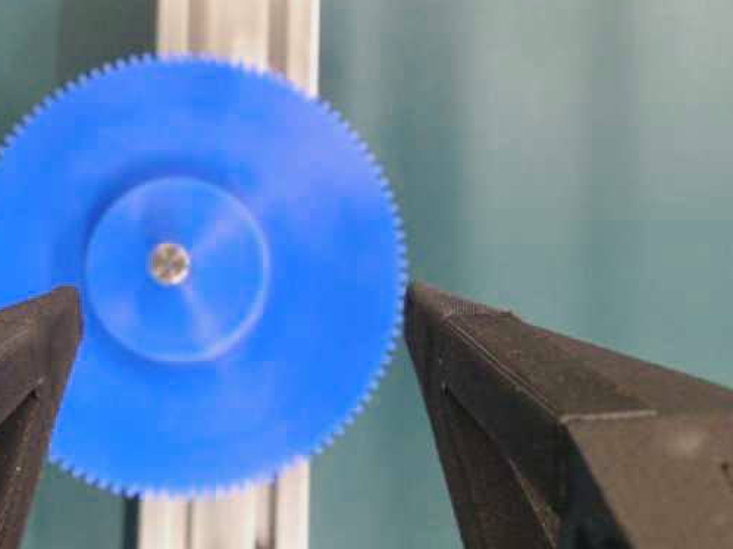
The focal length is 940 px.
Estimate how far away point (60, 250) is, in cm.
30.9
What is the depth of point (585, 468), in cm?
9.0
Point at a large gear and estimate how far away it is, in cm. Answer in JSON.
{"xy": [216, 212], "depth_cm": 30.5}
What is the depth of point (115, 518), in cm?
35.3
